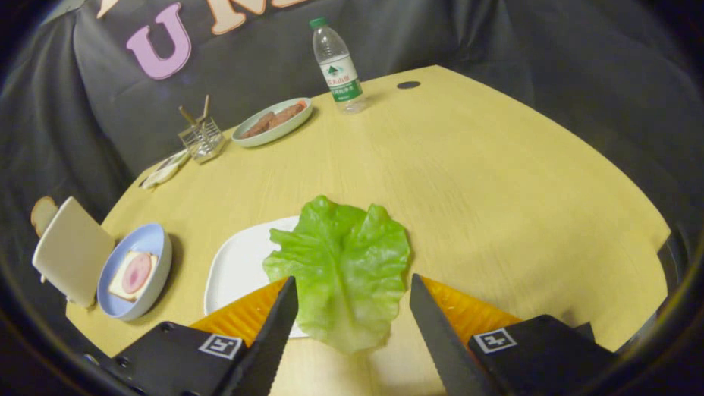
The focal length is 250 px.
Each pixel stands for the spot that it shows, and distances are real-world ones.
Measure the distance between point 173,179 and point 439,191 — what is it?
0.639 metres

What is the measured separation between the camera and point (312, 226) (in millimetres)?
239

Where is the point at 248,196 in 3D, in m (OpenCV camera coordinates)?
(-0.157, -0.001, 0.355)

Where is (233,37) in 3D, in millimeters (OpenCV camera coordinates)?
(-405, -607, 590)

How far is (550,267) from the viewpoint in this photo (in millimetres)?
139

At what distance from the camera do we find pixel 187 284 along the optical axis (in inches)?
9.58

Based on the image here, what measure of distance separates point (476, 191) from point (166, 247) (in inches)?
15.30

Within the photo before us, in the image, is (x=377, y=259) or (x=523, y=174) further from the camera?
(x=523, y=174)

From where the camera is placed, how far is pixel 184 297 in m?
0.226

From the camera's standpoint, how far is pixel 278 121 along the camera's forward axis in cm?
52.8

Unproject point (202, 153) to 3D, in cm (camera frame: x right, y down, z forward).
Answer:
(-37.6, -12.2, 53.2)

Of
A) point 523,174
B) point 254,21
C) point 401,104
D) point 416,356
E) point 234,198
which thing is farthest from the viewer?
point 254,21

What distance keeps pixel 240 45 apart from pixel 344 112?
0.544m

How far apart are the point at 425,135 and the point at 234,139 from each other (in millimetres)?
428

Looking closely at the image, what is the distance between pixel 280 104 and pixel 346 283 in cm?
61.5

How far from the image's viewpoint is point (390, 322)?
0.158 m

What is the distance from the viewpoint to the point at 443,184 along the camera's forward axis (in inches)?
9.85

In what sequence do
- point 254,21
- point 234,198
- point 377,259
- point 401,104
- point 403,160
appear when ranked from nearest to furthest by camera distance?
point 377,259, point 403,160, point 234,198, point 401,104, point 254,21

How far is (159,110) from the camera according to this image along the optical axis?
72.0 cm

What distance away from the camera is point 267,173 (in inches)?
15.48

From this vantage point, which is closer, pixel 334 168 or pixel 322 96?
pixel 334 168

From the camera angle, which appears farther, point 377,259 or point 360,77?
point 360,77

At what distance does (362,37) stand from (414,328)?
83.3 centimetres
